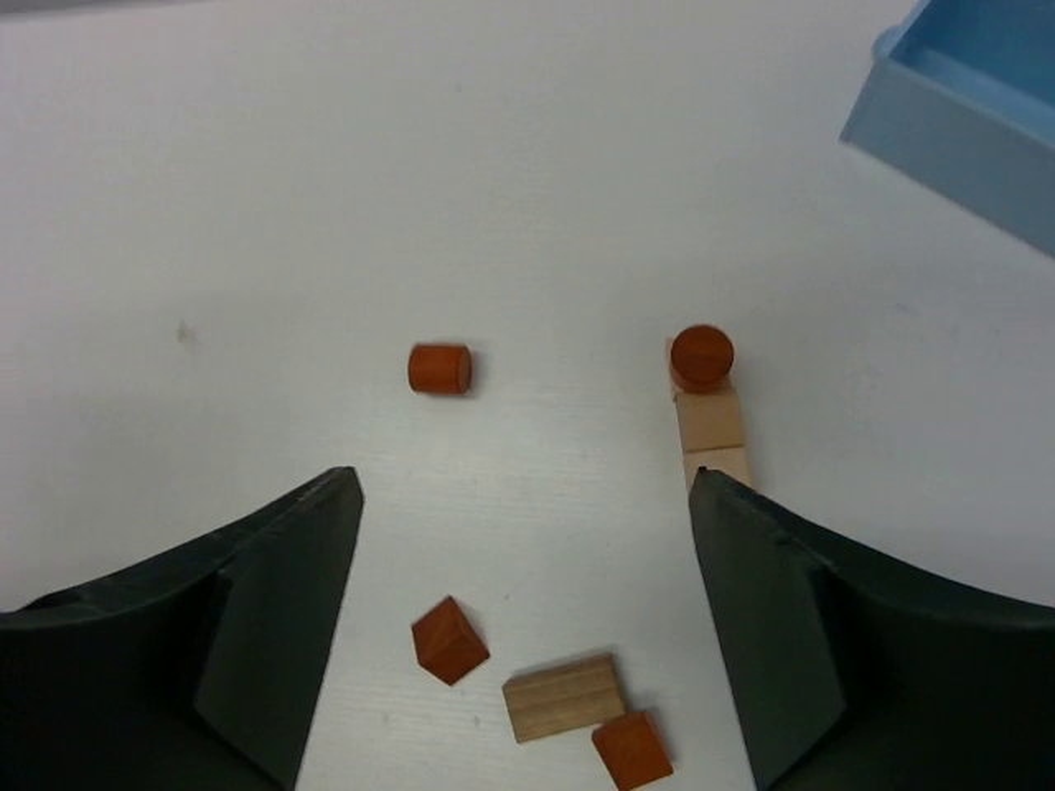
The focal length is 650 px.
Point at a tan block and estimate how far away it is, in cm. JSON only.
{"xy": [709, 419], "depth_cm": 32.4}
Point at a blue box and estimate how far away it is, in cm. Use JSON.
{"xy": [953, 107], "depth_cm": 29.6}
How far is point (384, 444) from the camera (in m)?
0.387
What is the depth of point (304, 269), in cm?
41.9
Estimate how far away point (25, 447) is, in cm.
43.6
